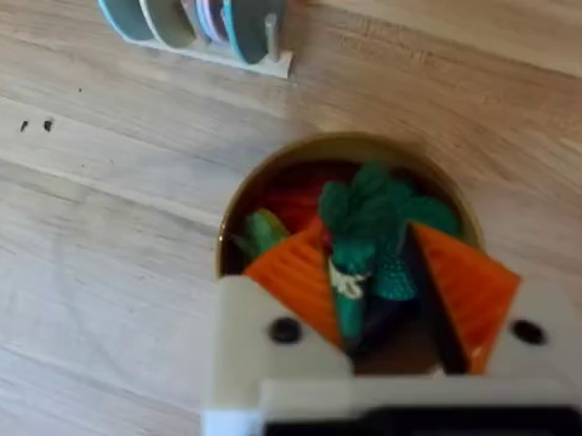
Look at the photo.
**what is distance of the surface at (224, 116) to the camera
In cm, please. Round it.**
33

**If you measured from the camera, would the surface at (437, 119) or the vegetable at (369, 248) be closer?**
vegetable at (369, 248)

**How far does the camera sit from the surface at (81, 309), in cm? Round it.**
32

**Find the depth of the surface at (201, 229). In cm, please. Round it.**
33

